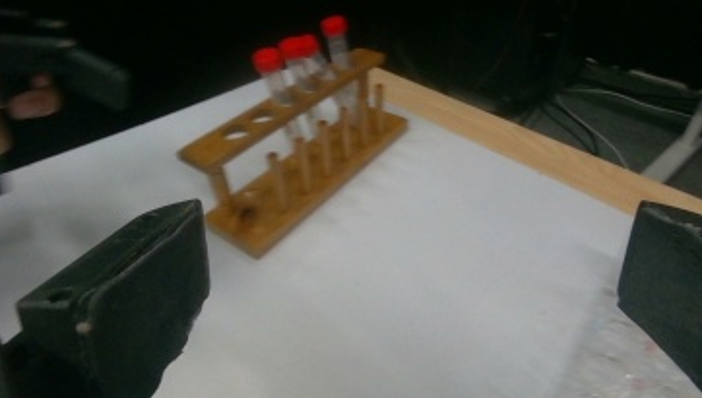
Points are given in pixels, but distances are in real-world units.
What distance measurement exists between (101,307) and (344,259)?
0.292m

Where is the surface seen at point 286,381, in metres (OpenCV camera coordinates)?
(-0.041, 0.116, 0.272)

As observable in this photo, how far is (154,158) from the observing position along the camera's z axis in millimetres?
474

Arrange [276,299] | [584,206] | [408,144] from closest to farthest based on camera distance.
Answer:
[276,299] < [584,206] < [408,144]

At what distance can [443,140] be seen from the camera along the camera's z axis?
46.8 centimetres

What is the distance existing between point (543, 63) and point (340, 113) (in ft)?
4.792

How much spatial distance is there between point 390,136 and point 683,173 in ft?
4.557

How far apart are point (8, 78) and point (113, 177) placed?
0.204 meters

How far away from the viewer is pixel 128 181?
1.455 ft

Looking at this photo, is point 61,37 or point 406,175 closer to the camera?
point 61,37

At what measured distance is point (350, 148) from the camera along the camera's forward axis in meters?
0.414

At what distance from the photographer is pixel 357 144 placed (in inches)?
17.29

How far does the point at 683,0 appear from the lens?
1609mm

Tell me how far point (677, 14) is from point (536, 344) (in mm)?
2020

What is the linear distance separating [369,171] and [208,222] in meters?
0.163

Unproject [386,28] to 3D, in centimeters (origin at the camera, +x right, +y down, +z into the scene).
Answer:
(13.9, -65.4, 159.8)

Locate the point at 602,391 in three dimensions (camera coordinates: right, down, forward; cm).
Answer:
(15.3, 11.7, 25.0)

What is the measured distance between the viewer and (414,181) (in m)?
0.416

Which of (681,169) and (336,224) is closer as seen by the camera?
(336,224)

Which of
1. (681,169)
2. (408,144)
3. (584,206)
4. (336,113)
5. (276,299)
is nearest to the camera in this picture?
(276,299)

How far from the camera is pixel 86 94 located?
11.15 inches

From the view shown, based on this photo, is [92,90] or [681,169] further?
[681,169]

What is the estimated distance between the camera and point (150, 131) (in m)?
0.521
